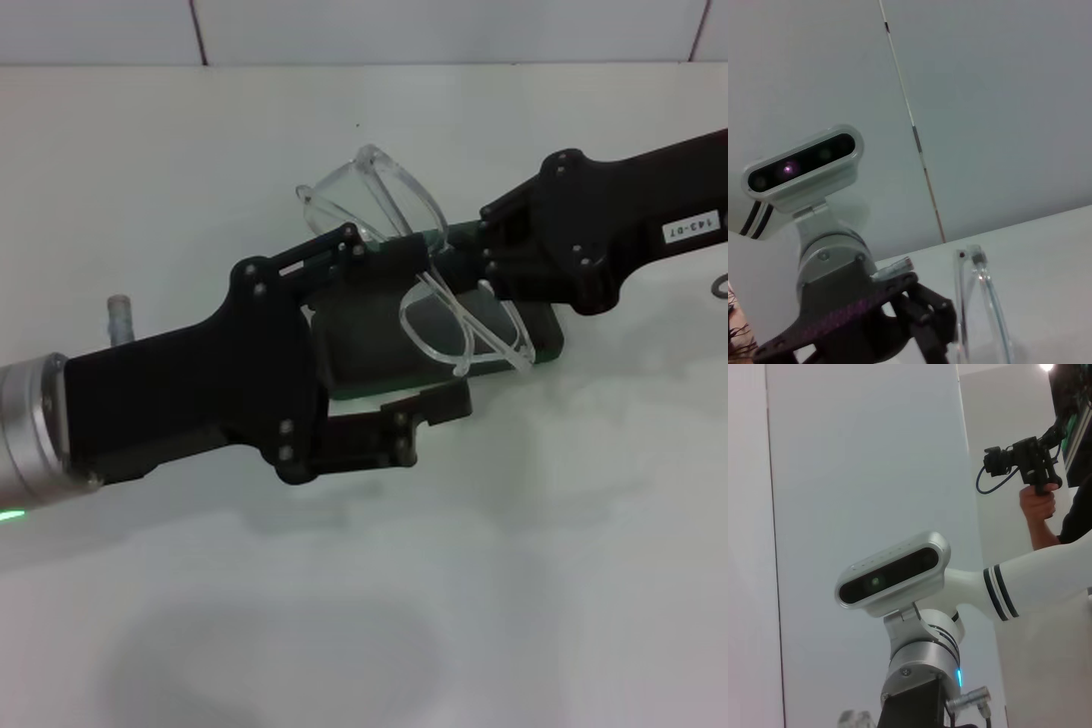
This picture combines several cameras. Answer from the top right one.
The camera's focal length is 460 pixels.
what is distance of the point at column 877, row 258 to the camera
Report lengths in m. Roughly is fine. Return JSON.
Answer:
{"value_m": 0.77}
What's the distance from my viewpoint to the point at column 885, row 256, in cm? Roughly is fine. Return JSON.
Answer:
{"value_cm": 77}
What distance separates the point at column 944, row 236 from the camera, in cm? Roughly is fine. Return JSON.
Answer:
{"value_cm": 77}
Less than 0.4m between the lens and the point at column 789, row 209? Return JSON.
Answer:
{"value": true}
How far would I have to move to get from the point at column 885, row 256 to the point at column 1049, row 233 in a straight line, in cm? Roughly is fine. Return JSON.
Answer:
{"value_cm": 27}
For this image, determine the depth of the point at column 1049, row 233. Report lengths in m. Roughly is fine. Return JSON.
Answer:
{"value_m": 0.71}
